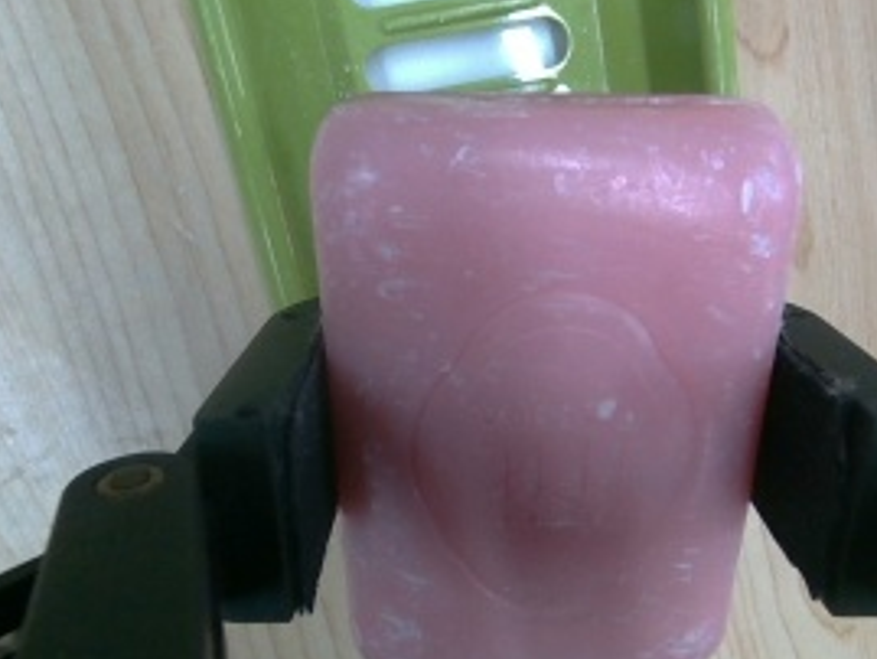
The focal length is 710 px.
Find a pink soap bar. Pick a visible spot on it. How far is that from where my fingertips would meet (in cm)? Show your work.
Where the fingertips would meet: at (553, 367), depth ≈ 11.2 cm
Pink soap bar: at (552, 233), depth ≈ 6.5 cm
Forward = object depth − fingertip depth = 6.5 − 11.2 = -4.7 cm
Right of the fingertips ≈ -0.4 cm
Down from the fingertips ≈ -1.5 cm
Straight-line distance = √(forward² + right² + down²) = √((-4.7)² + (-0.4)² + (-1.5)²) = 4.9 cm
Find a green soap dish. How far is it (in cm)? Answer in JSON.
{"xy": [337, 17], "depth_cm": 13.9}
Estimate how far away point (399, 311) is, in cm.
7.0
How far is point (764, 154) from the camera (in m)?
0.063
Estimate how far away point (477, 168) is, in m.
0.064
